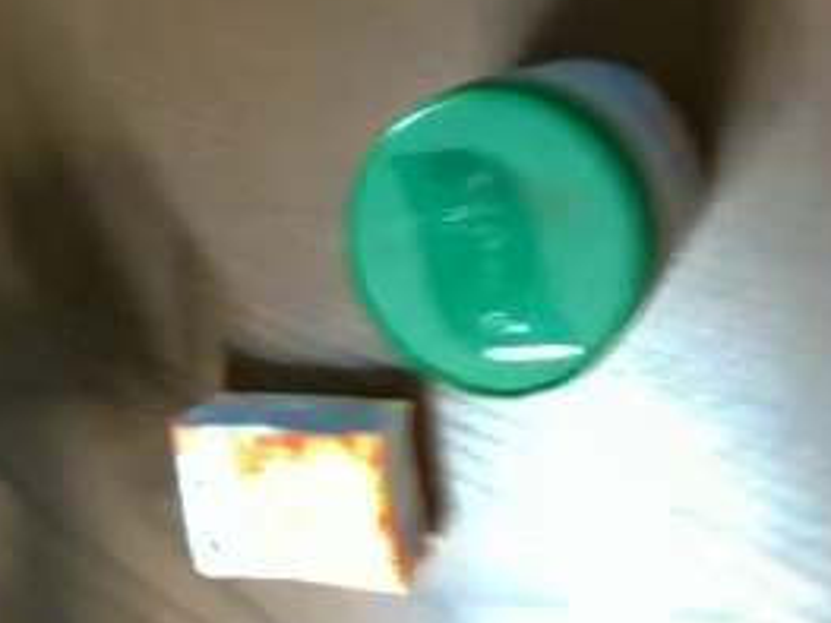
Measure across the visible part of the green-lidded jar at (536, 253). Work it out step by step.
Physical size ~ 6.3 cm
Endpoints: (480, 84), (576, 375)
Apparent size = sqrt((576 - 480)**2 + (375 - 84)**2) = 306 px
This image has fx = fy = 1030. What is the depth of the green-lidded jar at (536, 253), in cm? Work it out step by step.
Distance from the camera = focal length * physical size / apparent size = 1030 * 6.3 / 306 = 21.2 cm
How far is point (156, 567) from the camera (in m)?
0.372
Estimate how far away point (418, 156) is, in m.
0.216
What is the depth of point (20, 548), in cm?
39.5
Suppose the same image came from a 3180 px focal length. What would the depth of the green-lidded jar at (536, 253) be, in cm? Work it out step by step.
Distance from the camera = focal length * physical size / apparent size = 3180 * 6.3 / 306 = 65.5 cm
